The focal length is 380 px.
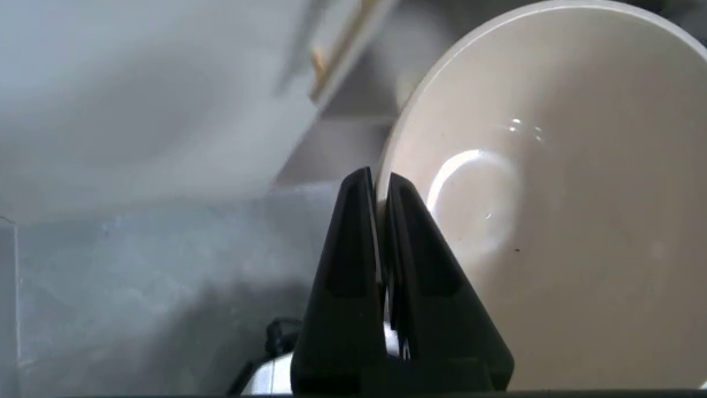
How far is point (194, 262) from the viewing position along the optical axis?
74.6 cm

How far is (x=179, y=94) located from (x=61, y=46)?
0.308ft

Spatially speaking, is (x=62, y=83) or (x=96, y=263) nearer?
(x=62, y=83)

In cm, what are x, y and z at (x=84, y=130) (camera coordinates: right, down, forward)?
(-24.9, -6.4, 33.8)

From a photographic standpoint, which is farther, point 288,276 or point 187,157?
point 288,276

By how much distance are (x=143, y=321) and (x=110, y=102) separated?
525 millimetres

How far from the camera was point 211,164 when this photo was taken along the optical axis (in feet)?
1.629

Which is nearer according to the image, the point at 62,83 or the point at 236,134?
the point at 62,83

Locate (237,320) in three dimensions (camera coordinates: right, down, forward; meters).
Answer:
(-0.238, 0.249, 0.756)

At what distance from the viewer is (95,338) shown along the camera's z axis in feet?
2.127

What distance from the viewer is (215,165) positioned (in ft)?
1.660

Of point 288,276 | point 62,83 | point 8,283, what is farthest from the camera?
point 288,276

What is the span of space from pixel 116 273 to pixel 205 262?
15.8cm

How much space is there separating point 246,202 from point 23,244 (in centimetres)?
39.4

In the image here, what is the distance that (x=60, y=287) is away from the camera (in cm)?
64.1

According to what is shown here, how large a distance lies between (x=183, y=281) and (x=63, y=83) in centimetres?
53.8

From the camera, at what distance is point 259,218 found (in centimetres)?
82.8

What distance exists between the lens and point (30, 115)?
29.7 centimetres

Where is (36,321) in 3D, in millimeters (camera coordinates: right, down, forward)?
(-540, 209, 618)

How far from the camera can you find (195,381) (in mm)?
699

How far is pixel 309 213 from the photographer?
884 mm

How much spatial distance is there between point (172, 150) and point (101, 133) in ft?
0.267

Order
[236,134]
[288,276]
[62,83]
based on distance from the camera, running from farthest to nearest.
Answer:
1. [288,276]
2. [236,134]
3. [62,83]
